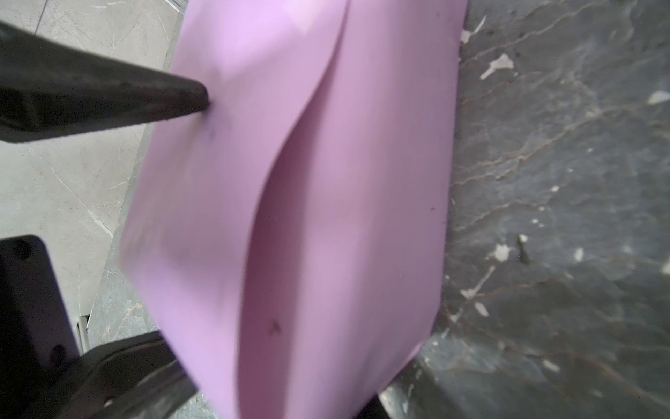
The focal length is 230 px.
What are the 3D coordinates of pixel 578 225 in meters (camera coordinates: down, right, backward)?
(0.005, 0.082, -0.074)

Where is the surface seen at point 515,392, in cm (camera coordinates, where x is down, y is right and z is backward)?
(5.5, 6.3, -7.5)

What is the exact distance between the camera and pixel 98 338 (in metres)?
0.390

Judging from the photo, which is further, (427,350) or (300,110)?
(427,350)

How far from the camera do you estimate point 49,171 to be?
0.453 m

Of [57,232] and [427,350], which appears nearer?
[427,350]

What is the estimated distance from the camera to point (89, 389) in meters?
0.082

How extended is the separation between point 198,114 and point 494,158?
0.372 ft

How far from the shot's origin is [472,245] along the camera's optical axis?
9.0 cm

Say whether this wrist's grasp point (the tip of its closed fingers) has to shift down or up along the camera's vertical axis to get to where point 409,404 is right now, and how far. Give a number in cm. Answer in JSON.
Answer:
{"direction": "down", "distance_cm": 2.2}

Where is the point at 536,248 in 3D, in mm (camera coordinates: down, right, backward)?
(12, 73, -79)

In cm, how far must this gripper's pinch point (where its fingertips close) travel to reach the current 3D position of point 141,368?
7.7

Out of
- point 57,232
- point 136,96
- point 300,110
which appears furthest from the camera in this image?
point 57,232

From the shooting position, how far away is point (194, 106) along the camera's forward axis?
79mm

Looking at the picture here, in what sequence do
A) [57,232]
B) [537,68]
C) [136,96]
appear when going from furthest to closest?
1. [57,232]
2. [537,68]
3. [136,96]

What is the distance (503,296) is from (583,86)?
0.073 m

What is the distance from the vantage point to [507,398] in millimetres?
76

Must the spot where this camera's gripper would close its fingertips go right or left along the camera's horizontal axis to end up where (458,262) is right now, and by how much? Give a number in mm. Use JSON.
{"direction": "right", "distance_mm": 55}

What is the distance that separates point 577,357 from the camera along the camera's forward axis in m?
0.069

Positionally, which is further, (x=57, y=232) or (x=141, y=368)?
(x=57, y=232)

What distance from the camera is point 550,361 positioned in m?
0.072

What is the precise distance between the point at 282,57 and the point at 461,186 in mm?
83

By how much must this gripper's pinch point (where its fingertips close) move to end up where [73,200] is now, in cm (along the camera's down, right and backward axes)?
(-6.8, -50.8, -38.7)

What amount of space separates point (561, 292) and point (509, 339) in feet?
0.069

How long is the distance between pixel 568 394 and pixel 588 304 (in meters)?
0.025

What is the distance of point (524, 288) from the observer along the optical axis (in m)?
0.079
